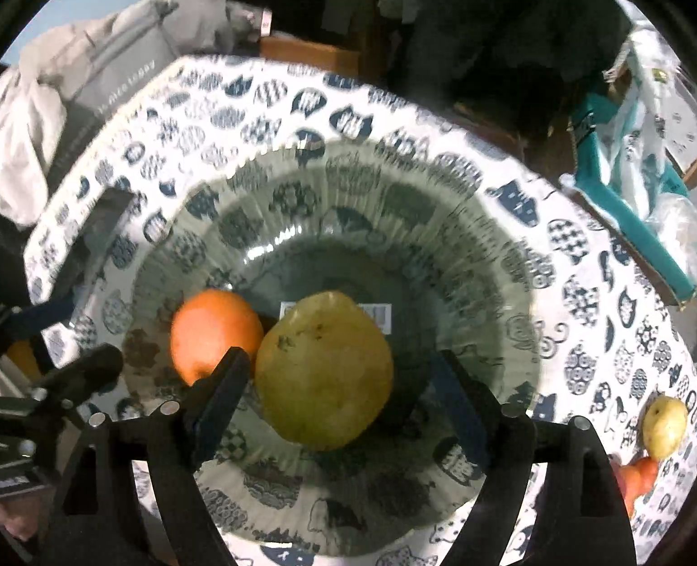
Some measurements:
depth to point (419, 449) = 14.7 cm
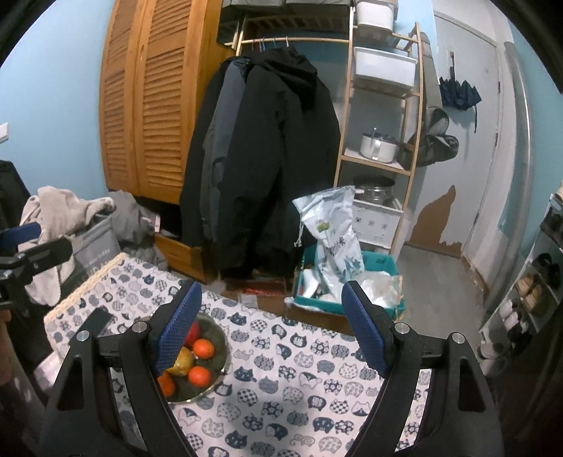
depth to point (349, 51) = 58.3 cm
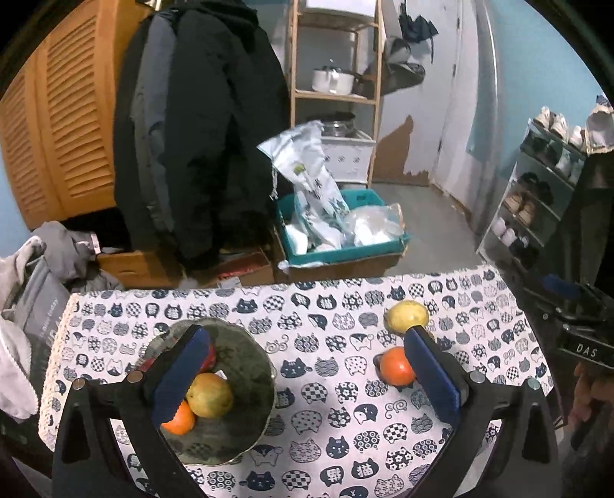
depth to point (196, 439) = 25.2 cm
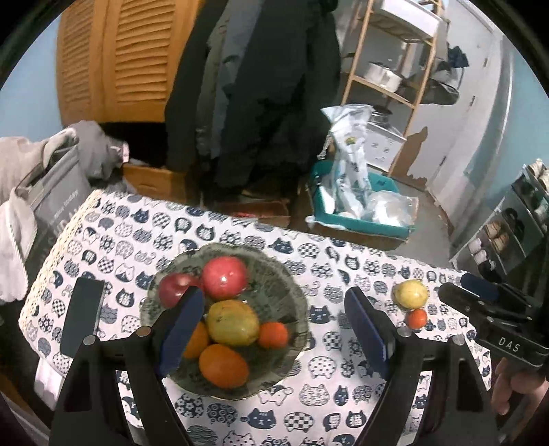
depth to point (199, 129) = 51.6 cm
